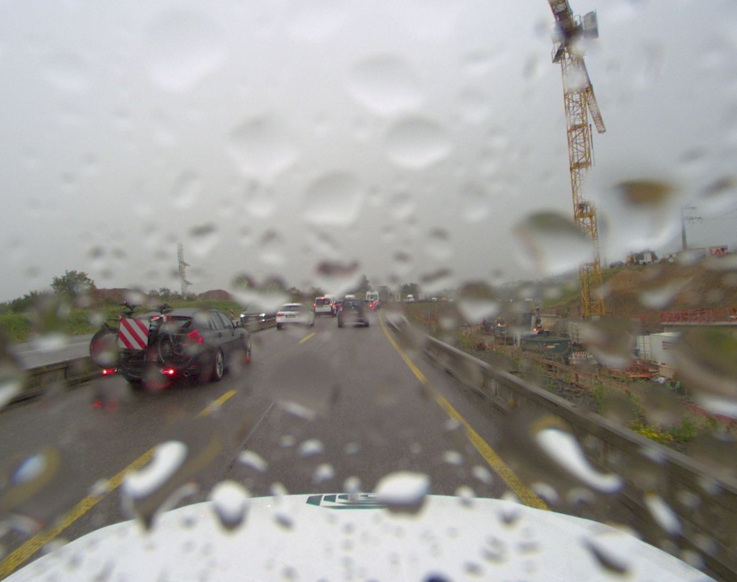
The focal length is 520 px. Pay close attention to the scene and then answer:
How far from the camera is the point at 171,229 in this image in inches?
323

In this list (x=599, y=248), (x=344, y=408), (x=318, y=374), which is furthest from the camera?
(x=599, y=248)

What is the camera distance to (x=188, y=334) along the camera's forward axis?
8.28 metres

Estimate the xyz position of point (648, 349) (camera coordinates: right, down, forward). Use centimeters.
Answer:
(2496, 526, 4797)

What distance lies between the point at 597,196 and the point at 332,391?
50.7m

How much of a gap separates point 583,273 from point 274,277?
37.9m

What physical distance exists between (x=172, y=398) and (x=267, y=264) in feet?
63.0

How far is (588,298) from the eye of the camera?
52636mm

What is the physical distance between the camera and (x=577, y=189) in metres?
52.8

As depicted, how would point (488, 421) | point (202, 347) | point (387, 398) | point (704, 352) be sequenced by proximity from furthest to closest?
point (704, 352)
point (202, 347)
point (387, 398)
point (488, 421)

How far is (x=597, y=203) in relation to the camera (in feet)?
172

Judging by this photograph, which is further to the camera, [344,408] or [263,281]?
[263,281]

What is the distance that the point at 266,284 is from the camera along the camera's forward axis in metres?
27.1

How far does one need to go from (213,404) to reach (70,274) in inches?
119

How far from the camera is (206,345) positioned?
8.71m

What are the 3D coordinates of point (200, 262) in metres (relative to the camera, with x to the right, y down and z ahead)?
(-2.82, -0.47, 8.42)

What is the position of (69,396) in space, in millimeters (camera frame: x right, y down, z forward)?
(-4570, 1584, 7583)

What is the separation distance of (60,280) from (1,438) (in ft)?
7.77

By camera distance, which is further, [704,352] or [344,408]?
[704,352]

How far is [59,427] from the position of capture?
741 cm

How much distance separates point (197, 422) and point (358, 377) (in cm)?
326

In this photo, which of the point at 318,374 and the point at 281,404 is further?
the point at 318,374

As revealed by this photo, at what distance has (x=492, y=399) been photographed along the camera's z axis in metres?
6.72
